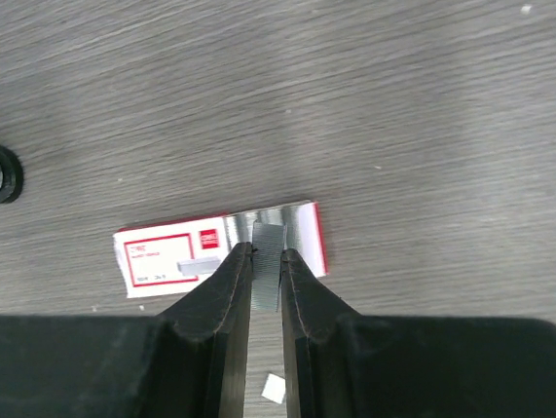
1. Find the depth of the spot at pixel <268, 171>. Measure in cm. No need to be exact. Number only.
20
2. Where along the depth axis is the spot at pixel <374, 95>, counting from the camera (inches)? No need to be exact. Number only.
7
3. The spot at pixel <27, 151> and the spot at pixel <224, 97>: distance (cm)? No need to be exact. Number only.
13
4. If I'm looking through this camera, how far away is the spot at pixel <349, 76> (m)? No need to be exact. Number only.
0.19
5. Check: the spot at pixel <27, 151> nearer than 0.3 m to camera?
Yes.
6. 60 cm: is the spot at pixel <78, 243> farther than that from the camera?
No.
